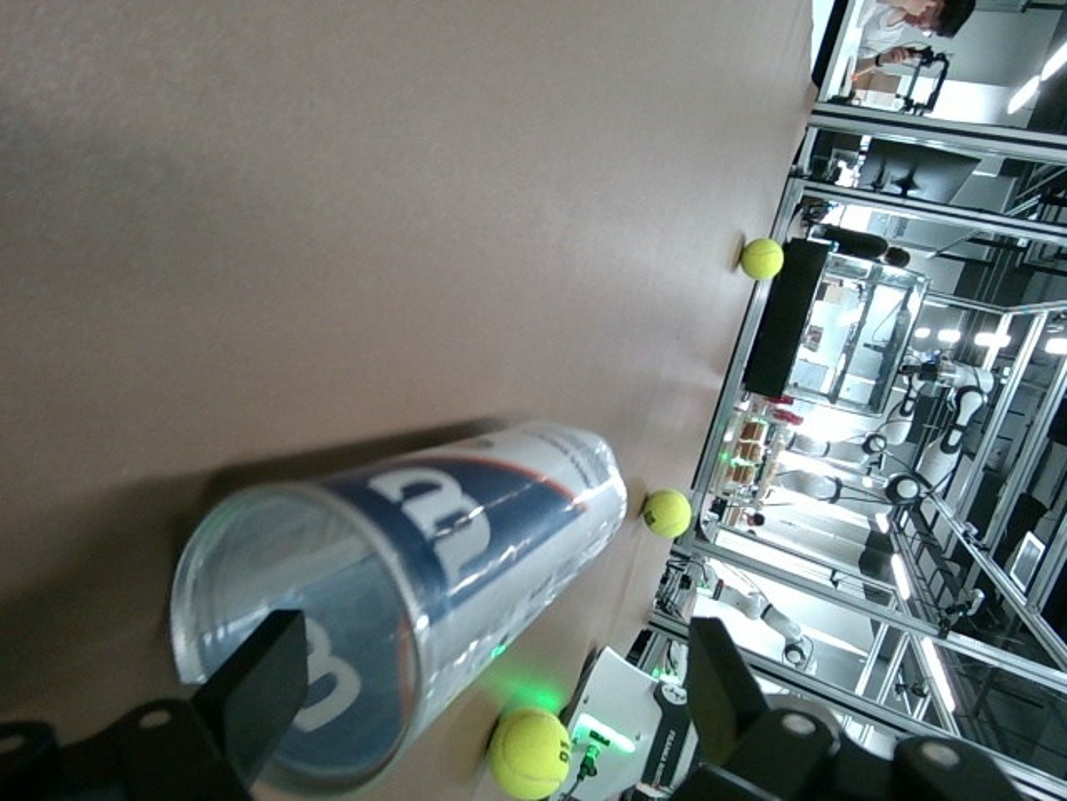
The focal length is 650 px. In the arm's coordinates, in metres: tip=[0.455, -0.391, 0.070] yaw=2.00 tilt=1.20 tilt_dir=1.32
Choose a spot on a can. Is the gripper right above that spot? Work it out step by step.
Can: at (400, 584)
Going straight down, the gripper lands at: (393, 603)
Error right in the image ~ -0.004 m
Error up in the image ~ 0.022 m
Image right, in the arm's axes = (cos(yaw), sin(yaw)) = (cos(2.00), sin(2.00)) = (-0.416, 0.909)
Image up, in the arm's axes = (-sin(yaw), cos(yaw)) = (-0.909, -0.416)
Move = error right * image right + error up * image up = -0.004 * (-0.416, 0.909) + 0.022 * (-0.909, -0.416) = (-0.018, -0.013) m
Goal = tip + move = (0.455, -0.391) + (-0.018, -0.013) = (0.437, -0.404) m
Distance to move = sqrt((-0.018)**2 + (-0.013)**2) = 0.022 m
Lined up (within 0.02 m)? 0.022 >= 0.02, so no
